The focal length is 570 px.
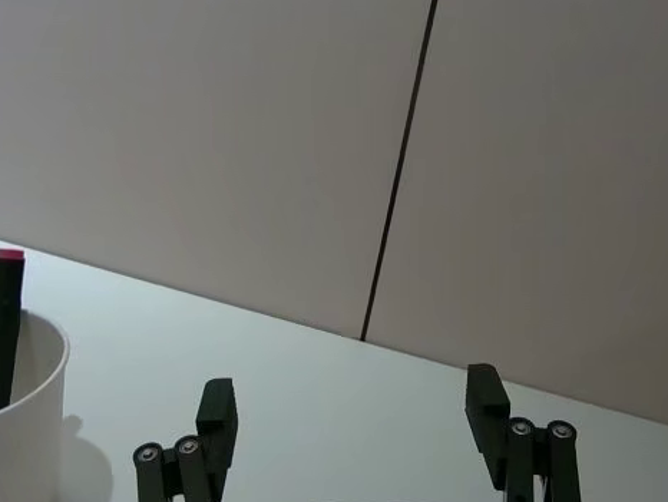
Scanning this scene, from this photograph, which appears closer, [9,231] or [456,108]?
[456,108]

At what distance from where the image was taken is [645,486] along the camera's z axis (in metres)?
0.495

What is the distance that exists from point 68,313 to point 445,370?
0.381m

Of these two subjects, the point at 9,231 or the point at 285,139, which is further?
the point at 9,231

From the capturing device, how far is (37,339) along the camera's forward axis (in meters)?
0.375

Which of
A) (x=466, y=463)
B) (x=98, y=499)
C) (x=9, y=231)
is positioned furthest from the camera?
(x=9, y=231)

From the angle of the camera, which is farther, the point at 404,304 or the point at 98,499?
the point at 404,304

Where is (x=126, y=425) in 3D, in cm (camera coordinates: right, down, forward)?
(-16.2, 13.6, 44.9)

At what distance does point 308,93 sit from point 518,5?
189 mm

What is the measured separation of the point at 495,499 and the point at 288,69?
0.402m

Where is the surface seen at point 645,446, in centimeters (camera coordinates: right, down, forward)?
(29.4, 18.5, 53.2)

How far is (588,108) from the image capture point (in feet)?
1.477

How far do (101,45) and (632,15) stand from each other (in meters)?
0.464

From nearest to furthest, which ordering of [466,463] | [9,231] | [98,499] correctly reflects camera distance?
1. [98,499]
2. [466,463]
3. [9,231]

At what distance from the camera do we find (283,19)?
1.566 feet

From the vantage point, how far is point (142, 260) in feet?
2.060

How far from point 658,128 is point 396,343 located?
12.45 inches

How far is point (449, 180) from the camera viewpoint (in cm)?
50.5

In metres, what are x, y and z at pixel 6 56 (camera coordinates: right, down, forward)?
(-0.328, -0.195, 0.556)

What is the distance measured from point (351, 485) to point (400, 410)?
9.8 centimetres

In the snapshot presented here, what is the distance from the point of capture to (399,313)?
22.82 inches

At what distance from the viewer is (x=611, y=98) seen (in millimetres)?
442

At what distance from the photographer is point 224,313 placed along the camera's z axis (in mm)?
594
